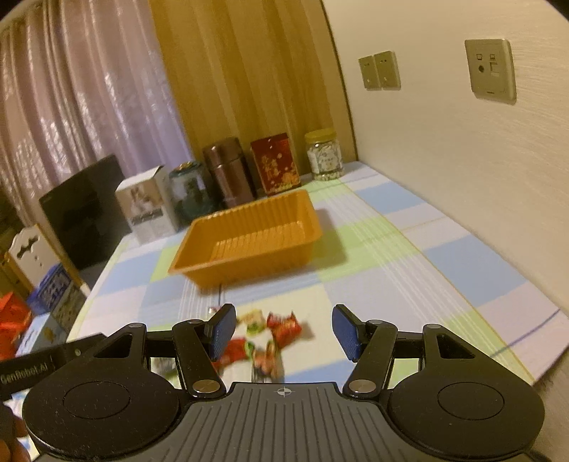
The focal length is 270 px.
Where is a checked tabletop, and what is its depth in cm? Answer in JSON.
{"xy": [409, 277], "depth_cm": 36.7}
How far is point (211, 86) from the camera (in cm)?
64.7
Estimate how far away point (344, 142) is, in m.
0.807
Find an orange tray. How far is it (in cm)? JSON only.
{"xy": [249, 238], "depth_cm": 58.7}
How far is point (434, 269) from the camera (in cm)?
36.3
